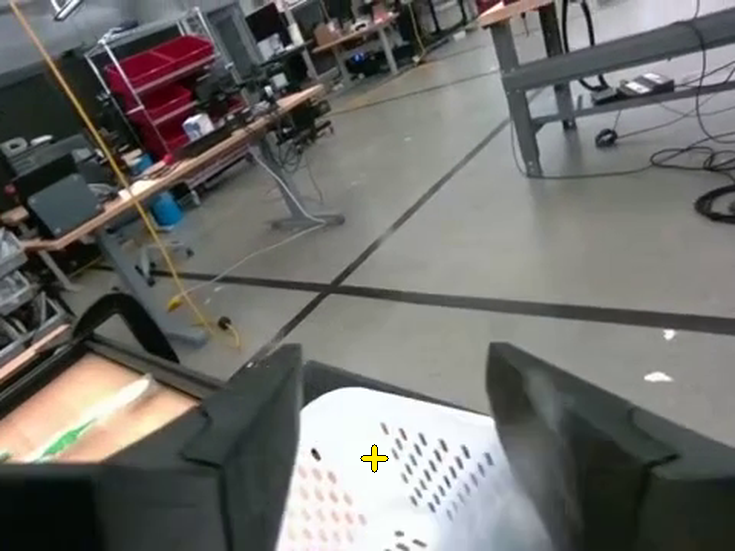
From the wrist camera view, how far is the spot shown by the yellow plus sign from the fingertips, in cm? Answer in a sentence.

It's 16.3 centimetres.

